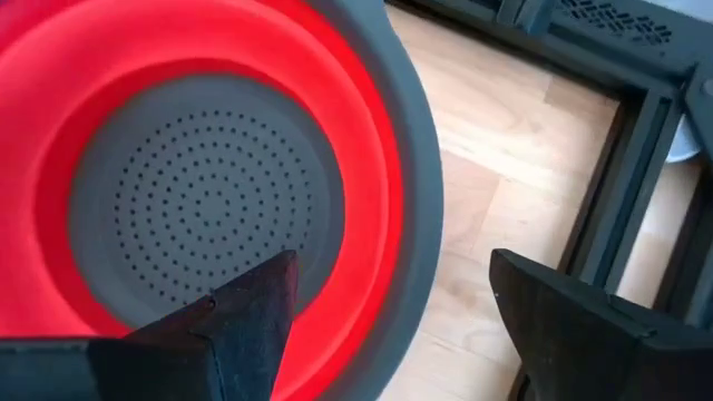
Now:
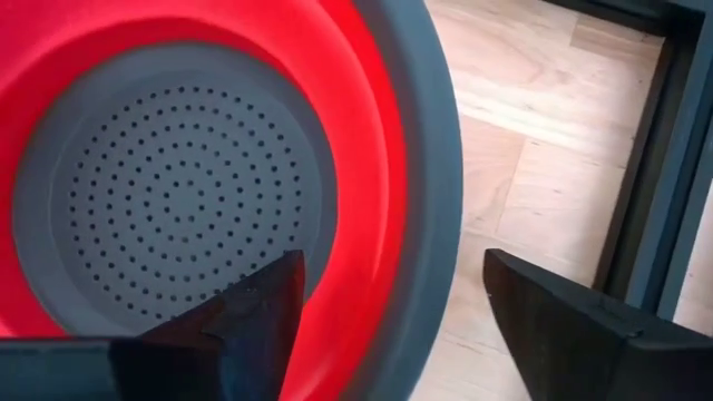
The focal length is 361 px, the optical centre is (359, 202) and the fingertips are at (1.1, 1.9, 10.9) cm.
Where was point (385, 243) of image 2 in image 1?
[384, 251]
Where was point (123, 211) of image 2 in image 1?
[159, 212]
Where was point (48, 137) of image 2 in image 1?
[101, 146]
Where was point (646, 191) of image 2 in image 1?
[592, 228]
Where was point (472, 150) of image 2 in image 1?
[456, 183]
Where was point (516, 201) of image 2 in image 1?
[489, 227]
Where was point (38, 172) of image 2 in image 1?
[90, 175]
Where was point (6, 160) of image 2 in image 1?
[67, 165]
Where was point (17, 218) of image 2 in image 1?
[71, 214]
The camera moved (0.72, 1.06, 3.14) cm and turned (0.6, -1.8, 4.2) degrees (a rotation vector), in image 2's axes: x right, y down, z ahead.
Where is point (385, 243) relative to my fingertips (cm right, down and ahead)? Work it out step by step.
Same point in image 1: (384, 251)
Lens distortion: small
With the camera's turn undone = (384, 251) rotated by (-0.6, 1.8, -4.2) degrees = (399, 253)
Parallax in x = 399 - 385 = 14 px
Pixels from centre = 399 - 359 = 40 px
Depth = (focal length · move right - pixels from centre · move ahead) / parallax = (361 · 0.72 - 40 · 3.14) / 14 = (259.92 - 125.6) / 14 = 134.32 / 14 = 9.6 cm
Right of the camera = (x - centre x) · depth / focal length = (385 - 359) · 9.6 / 361 = 0.7 cm
Down from the camera = (y - centre y) · depth / focal length = (243 - 202) · 9.6 / 361 = 1.1 cm
Offset = (right, down, depth) - fingertips = (0.7, 1.1, 9.6) - (1.1, 1.9, 10.9) = (-0.4, -0.8, -1.3) cm
Would the fingertips close on that exact spot? maybe
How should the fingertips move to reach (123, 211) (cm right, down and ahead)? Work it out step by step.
Same point in image 1: (159, 212)
Lens distortion: small
With the camera's turn undone = (159, 212) rotated by (-0.6, 1.8, -4.2) degrees = (175, 230)
Parallax in x = 175 - 123 = 52 px
Pixels from centre = 175 - 359 = -184 px
Depth = (focal length · move right - pixels from centre · move ahead) / parallax = (361 · 0.72 - (-184) · 3.14) / 52 = (259.92 - (-577.76)) / 52 = 837.68 / 52 = 16.1 cm
Right of the camera ≈ -10.7 cm
Down from the camera ≈ 0.4 cm
Offset = (right, down, depth) - fingertips = (-10.7, 0.4, 16.1) - (1.1, 1.9, 10.9) = (-11.8, -1.5, 5.2) cm
Would the fingertips close on that exact spot? no
